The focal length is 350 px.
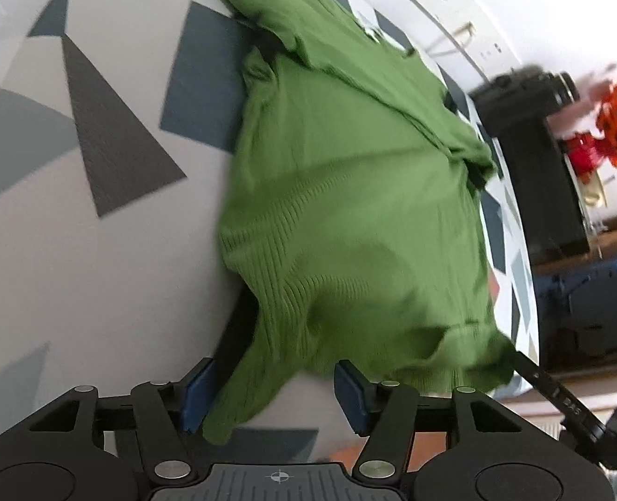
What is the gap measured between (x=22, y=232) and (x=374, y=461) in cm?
16.0

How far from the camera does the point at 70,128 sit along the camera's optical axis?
0.455ft

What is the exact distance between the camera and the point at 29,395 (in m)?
0.100

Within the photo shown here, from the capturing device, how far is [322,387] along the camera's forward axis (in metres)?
0.208

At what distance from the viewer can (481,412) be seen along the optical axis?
8.0 cm

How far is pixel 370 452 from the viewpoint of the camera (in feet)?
0.209

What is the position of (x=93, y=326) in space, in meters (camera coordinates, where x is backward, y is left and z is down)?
(-0.128, 0.094, 0.032)

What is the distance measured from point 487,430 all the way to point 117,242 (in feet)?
0.537

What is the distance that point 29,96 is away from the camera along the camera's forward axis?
0.405 ft

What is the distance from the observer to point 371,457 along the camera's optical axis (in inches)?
2.44

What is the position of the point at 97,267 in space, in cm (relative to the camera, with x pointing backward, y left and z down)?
(-13.6, 9.5, 0.6)

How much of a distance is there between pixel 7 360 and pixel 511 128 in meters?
0.931

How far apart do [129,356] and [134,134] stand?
0.114m

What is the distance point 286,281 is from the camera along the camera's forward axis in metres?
0.170

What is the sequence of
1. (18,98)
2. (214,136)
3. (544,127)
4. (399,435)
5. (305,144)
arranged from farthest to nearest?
1. (544,127)
2. (305,144)
3. (214,136)
4. (18,98)
5. (399,435)

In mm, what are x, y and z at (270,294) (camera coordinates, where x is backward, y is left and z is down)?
(-163, 18, 21)

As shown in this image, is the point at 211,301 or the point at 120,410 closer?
the point at 120,410

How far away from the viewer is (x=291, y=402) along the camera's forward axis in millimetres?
192

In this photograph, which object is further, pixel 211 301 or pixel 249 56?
pixel 249 56

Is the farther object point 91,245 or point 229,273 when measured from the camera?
point 229,273

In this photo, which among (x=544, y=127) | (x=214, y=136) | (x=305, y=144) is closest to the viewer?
(x=214, y=136)

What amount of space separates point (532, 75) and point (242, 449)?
0.886 metres

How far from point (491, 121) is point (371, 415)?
2.585 ft
